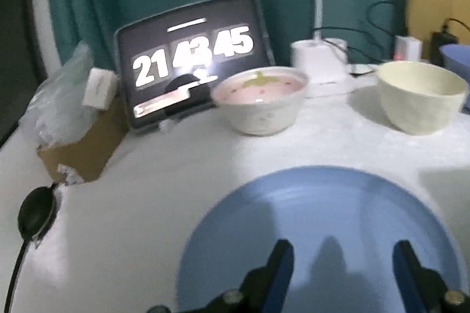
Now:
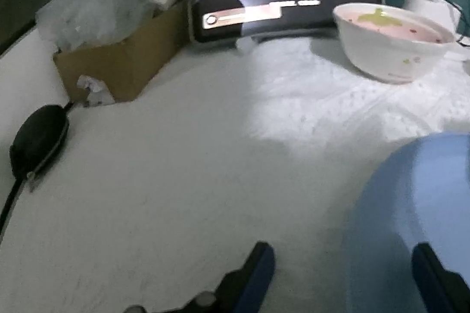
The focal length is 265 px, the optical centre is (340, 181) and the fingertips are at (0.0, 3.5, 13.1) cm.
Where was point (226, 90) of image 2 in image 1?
[152, 165]
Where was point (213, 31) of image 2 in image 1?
[143, 118]
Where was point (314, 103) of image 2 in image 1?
[203, 166]
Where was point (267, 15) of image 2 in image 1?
[178, 98]
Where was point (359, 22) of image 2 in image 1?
[241, 90]
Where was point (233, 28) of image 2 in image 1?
[156, 113]
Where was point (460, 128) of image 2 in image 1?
[313, 161]
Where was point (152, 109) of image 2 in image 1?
[109, 185]
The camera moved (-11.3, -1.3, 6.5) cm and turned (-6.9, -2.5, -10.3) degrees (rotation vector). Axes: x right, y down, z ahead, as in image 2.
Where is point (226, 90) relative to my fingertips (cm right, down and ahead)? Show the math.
In image 1: (152, 165)
Lens distortion: too large to triangulate
Depth by eye ~ 20.7 cm
Right of the camera ~ -9.9 cm
Down from the camera ~ -8.0 cm
From the fingertips = (right, down, depth) - fingertips = (-9.9, -8.0, 20.7) - (0.0, 3.5, 13.1) = (-9.9, -11.5, 7.6) cm
Between the fingers? no
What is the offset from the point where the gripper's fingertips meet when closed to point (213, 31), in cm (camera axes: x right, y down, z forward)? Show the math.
In image 1: (143, 118)
Lens distortion: too large to triangulate
Depth by eye ~ 23.5 cm
Right of the camera ~ -14.1 cm
Down from the camera ~ -16.7 cm
From the fingertips = (right, down, depth) - fingertips = (-14.1, -16.7, 23.5) - (0.0, 3.5, 13.1) = (-14.1, -20.2, 10.4) cm
Between the fingers? no
